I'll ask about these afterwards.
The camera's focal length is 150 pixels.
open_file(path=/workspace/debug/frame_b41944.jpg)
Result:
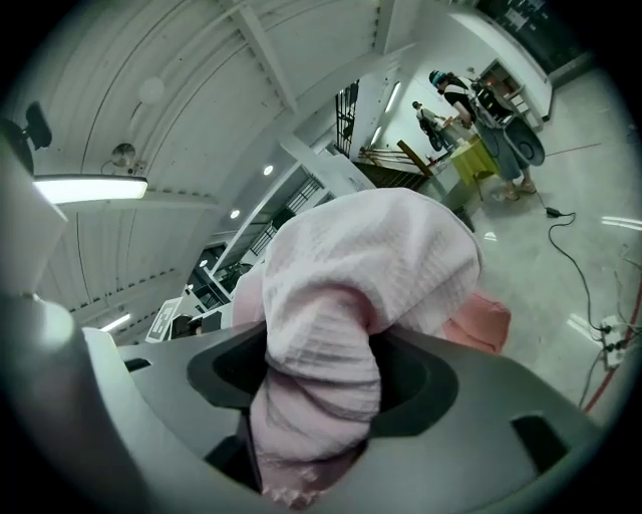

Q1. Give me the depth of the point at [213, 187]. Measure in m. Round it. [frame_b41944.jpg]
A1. The z-distance from the camera to the point at [213, 187] is 2.0 m.

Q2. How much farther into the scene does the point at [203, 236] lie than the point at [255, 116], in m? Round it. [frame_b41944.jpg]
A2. The point at [203, 236] is farther from the camera than the point at [255, 116] by 1.0 m.

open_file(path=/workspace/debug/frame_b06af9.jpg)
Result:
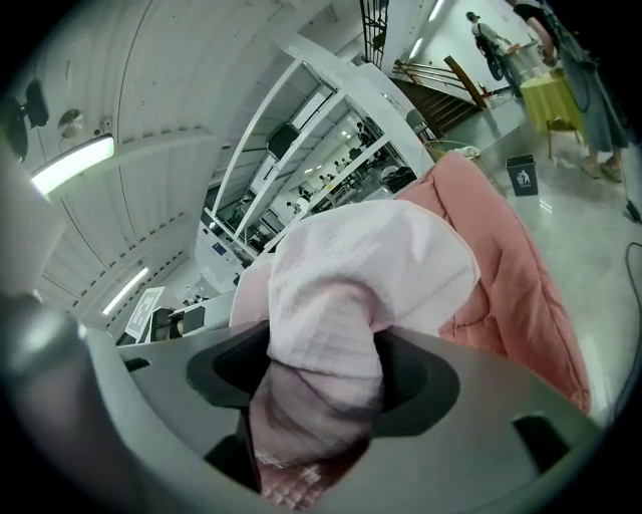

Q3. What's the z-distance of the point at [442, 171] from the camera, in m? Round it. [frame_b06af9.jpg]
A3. The distance between the lens and the point at [442, 171] is 0.4 m.

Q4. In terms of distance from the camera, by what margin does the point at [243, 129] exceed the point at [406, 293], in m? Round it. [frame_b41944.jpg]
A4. The point at [243, 129] sits deeper in the scene than the point at [406, 293], by 1.5 m.

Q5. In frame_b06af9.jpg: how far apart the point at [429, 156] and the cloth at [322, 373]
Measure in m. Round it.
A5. The real-world distance between the point at [429, 156] and the cloth at [322, 373] is approximately 1.6 m.

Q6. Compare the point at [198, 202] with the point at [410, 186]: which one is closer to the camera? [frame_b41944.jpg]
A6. Of the point at [410, 186] and the point at [198, 202], the one nearer the lens is the point at [198, 202].

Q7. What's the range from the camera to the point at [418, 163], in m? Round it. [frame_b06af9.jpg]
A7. The camera is separated from the point at [418, 163] by 1.1 m.

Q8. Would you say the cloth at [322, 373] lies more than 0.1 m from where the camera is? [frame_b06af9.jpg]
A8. No.

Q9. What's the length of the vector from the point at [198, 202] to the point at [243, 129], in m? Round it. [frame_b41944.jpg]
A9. The distance from the point at [198, 202] to the point at [243, 129] is 1.2 m.

